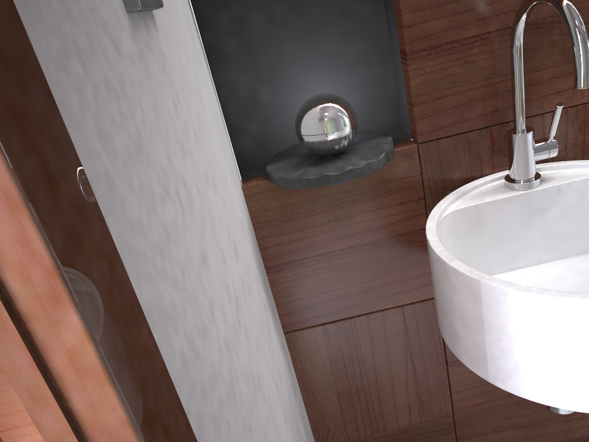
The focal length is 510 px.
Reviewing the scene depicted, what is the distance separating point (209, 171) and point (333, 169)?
0.26 meters

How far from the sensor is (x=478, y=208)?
2.76 feet

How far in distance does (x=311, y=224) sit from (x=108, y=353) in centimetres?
72

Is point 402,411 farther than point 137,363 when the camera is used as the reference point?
Yes

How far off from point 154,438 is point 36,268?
104 millimetres

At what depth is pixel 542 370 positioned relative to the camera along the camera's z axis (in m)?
0.62

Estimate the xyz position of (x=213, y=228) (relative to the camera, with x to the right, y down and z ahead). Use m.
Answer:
(-0.08, 0.01, 0.53)

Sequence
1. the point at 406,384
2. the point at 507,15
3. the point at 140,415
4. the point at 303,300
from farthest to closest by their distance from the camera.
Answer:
the point at 406,384, the point at 303,300, the point at 507,15, the point at 140,415

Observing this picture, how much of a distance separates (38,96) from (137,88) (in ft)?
0.54

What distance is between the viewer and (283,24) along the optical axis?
892 mm

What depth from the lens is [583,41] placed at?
61 cm

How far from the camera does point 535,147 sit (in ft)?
2.72

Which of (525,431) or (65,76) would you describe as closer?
(65,76)

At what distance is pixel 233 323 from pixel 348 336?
55 cm

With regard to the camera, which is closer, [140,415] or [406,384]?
[140,415]

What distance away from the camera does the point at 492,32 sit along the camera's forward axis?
31.9 inches

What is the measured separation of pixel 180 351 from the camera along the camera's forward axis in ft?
1.04

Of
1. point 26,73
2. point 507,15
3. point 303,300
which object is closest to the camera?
point 26,73

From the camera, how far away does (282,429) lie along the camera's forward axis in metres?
0.68

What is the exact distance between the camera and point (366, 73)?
936 millimetres

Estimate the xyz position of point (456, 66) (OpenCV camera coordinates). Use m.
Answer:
(0.26, -0.25, 0.83)

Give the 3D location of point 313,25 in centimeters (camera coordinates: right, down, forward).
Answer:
(3, -34, 90)

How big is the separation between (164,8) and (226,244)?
0.88ft
